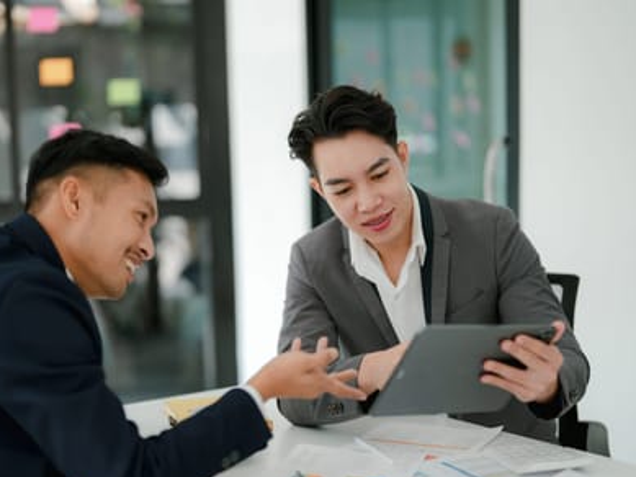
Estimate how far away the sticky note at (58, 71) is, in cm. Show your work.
Opposite edges: (38, 71), (74, 71)
Physical span ~ 16.3 cm
Apparent span = 74 - 38 = 36 px
Focal length ~ 990 px
Distance = focal length * physical span / apparent span = 990 * 16.3 / 36 = 448.2 cm
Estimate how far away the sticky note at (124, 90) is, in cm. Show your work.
Opposite edges: (106, 92), (141, 92)
Physical span ~ 16.5 cm
Apparent span = 141 - 106 = 35 px
Distance = focal length * physical span / apparent span = 990 * 16.5 / 35 = 466.7 cm
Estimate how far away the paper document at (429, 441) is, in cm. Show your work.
Opposite edges: (357, 438), (499, 434)
Physical span ~ 26.4 cm
Apparent span = sqrt((499 - 357)**2 + (438 - 434)**2) = 142 px
Distance = focal length * physical span / apparent span = 990 * 26.4 / 142 = 184.1 cm
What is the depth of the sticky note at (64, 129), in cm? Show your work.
Opposite edges: (48, 135), (80, 123)
Physical span ~ 15.3 cm
Apparent span = sqrt((80 - 48)**2 + (135 - 123)**2) = 34 px
Distance = focal length * physical span / apparent span = 990 * 15.3 / 34 = 445.5 cm
